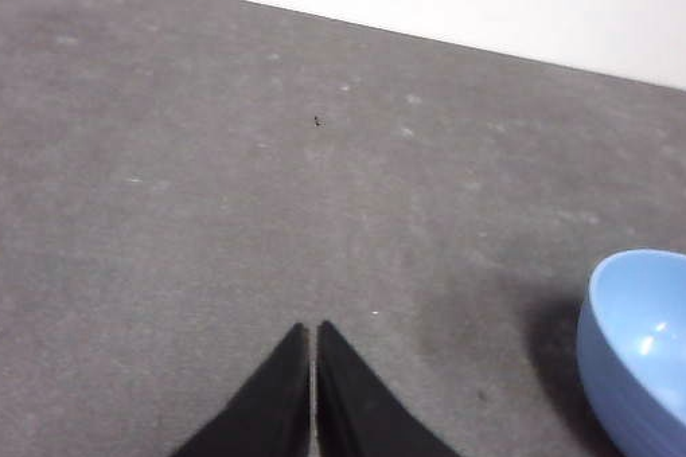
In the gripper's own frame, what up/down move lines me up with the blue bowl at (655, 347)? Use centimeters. Down 11.0cm
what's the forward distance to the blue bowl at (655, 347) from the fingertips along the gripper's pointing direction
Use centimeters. 15.8cm
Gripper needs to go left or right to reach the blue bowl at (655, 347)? Right
